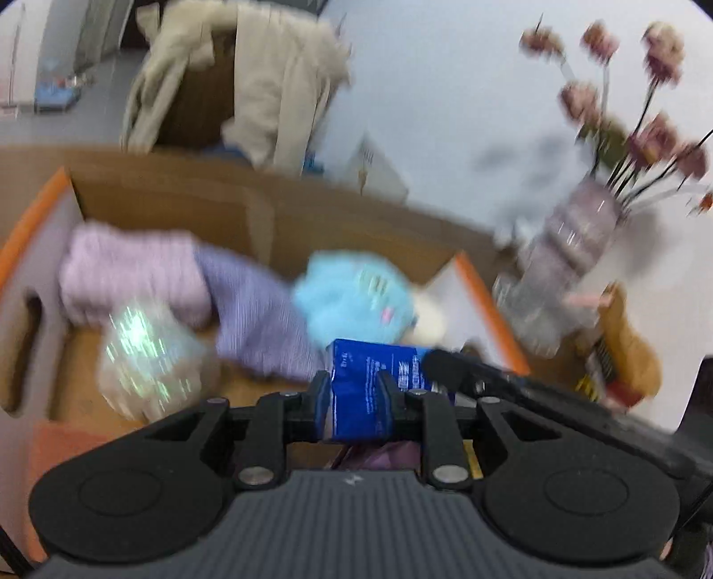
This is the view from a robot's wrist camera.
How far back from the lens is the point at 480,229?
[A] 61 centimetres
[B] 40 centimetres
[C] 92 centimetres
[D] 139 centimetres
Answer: [A] 61 centimetres
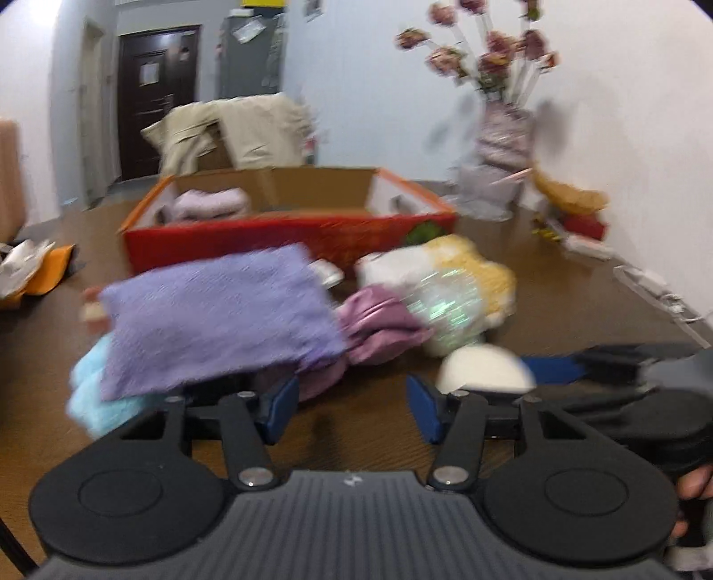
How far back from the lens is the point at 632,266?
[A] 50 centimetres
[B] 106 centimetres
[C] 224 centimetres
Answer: [A] 50 centimetres
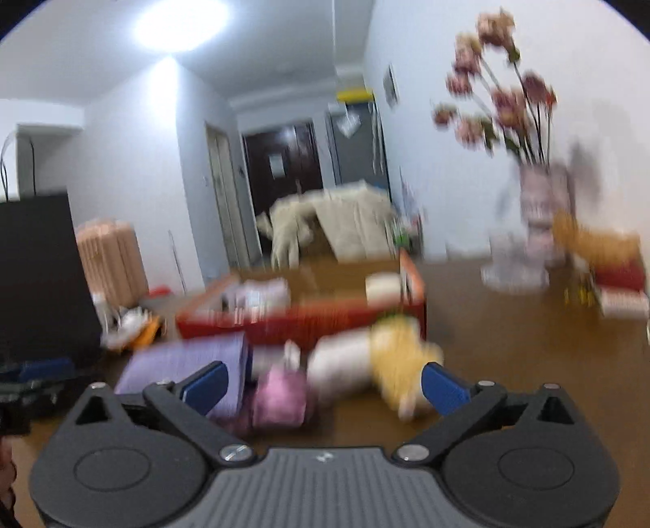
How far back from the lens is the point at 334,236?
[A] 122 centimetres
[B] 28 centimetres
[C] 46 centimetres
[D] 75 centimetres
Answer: [A] 122 centimetres
